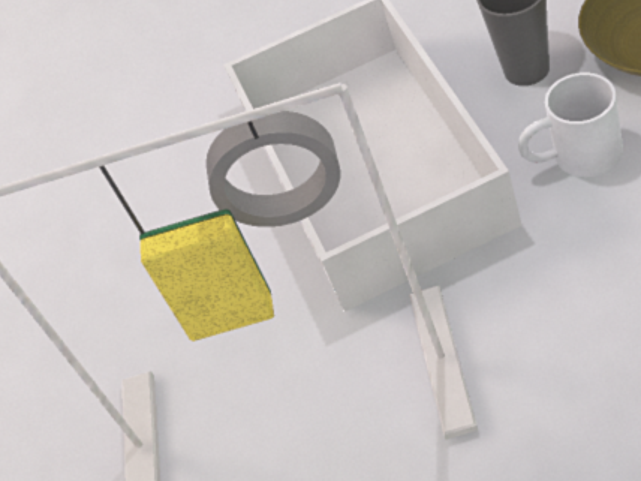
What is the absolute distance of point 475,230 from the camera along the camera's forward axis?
1173 mm

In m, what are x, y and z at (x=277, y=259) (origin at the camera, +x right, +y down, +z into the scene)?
(-0.043, 0.020, 1.253)

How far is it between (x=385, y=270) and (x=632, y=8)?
0.432m

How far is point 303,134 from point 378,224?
370 mm

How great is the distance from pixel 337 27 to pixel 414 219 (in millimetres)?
315

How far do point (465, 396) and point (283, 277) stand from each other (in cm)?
25.1

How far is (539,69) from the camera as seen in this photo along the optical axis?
50.95 inches

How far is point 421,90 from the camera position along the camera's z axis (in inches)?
52.99

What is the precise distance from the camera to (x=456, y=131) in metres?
1.265

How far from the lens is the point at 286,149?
4.418ft

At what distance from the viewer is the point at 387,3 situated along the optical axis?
52.42 inches

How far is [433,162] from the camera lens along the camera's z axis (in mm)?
1274

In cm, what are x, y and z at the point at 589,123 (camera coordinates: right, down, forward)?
(25.7, -11.2, 114.8)

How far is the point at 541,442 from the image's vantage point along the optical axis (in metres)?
1.040
